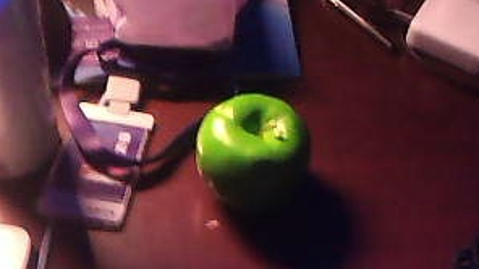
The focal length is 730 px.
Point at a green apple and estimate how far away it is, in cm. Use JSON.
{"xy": [251, 140], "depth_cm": 49.6}
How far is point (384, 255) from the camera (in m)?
0.521
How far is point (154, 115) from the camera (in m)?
0.598
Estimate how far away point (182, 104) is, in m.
0.610
